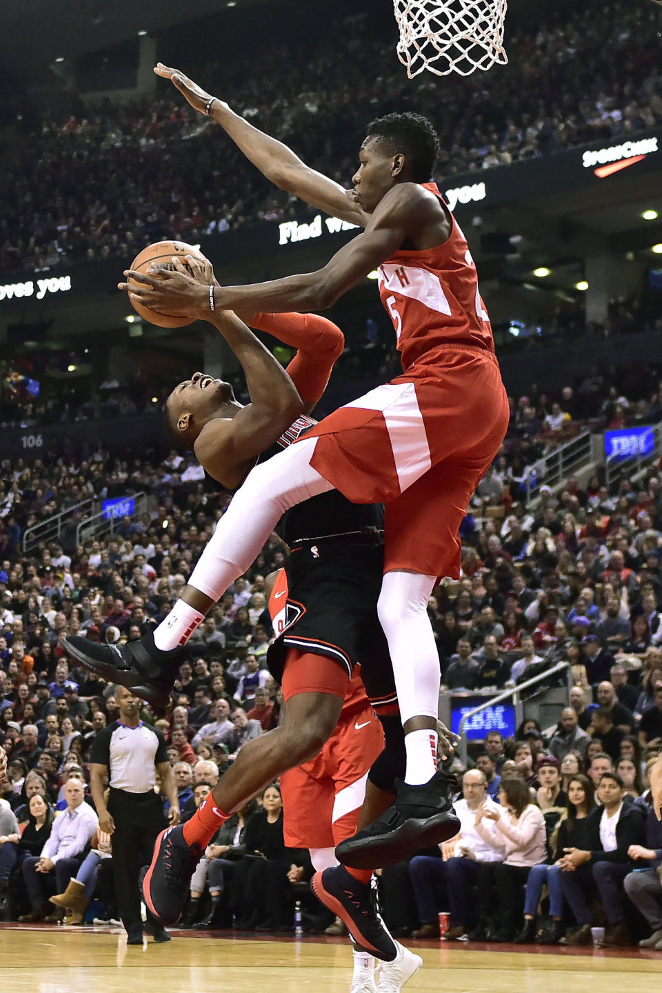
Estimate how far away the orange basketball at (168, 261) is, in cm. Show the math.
Edges: (167, 240), (167, 328)
Real size ≈ 32.6 cm
Size in pixels = 328 − 240 = 88 px
Focal length ≈ 1240 px
Depth = focal length × real size ÷ size in pixels = 1240 × 32.6 ÷ 88 = 459.4 cm
